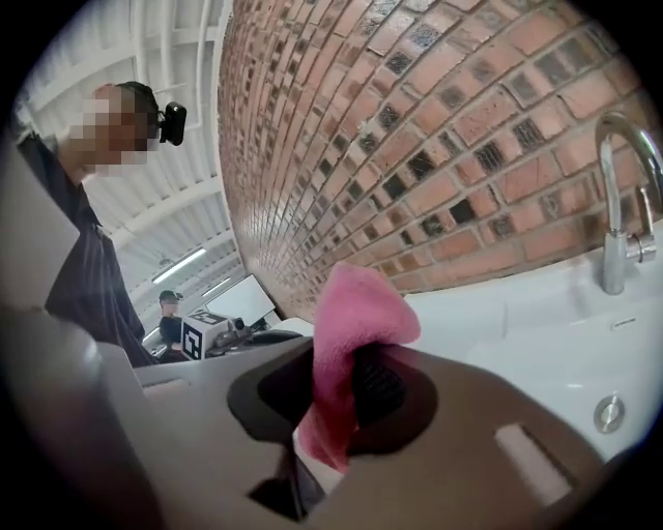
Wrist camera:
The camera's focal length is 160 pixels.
is the cloth @ [363, 300] further away than 5.8 cm from cam
Reply YES or NO.
YES
is point [368, 143] further away than 10 cm from cam
Reply YES or NO.
YES
is point [211, 265] further away than 300 cm from cam
Reply YES or NO.
YES
is point [382, 316] further away than 5.5 cm from cam
Reply YES or NO.
YES
is point [259, 267] further away than 99 cm from cam
Reply YES or NO.
YES
is point [367, 166] further away than 25 cm from cam
Reply YES or NO.
YES
What's the z-distance of point [285, 258] from the camera?
Approx. 115.0 cm
Camera distance of point [235, 227]?
Approx. 226.0 cm
